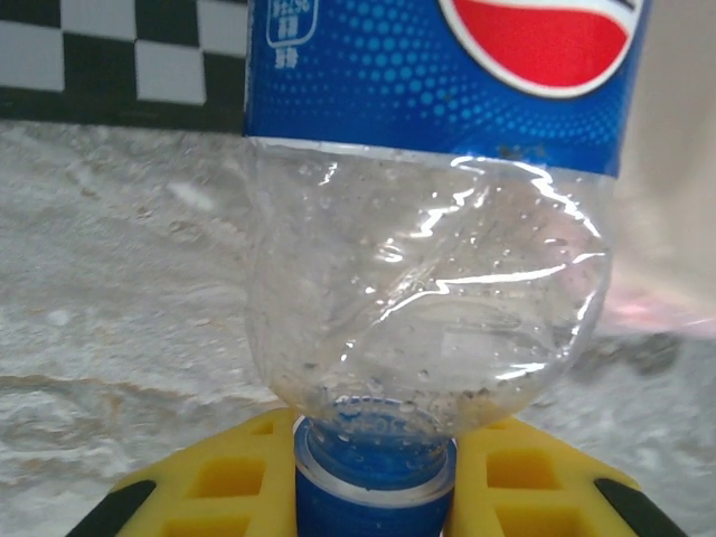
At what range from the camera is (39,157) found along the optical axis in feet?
0.92

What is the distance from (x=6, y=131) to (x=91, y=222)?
0.07 m

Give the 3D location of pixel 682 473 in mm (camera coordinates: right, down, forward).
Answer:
(342, 219, 465)

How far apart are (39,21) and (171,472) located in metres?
0.31

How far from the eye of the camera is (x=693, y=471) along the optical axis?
471 millimetres

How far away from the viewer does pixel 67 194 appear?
0.928 feet

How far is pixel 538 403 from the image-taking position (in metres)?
0.40

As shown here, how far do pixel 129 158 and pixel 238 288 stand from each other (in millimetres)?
117

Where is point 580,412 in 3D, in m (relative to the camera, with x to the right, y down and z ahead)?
(0.210, 0.139, 0.423)

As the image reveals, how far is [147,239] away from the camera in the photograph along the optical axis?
297 mm

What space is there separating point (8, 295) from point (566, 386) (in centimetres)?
45.1

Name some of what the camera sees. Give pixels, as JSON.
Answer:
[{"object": "bottle", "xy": [426, 302]}]

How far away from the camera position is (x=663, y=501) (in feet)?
1.46

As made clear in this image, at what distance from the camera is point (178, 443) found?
0.926ft

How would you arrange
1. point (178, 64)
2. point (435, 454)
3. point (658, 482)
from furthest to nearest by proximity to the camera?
point (658, 482)
point (178, 64)
point (435, 454)

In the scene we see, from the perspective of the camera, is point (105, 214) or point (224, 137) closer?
point (105, 214)

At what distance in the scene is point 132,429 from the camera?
0.27 meters

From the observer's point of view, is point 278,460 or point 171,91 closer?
point 278,460
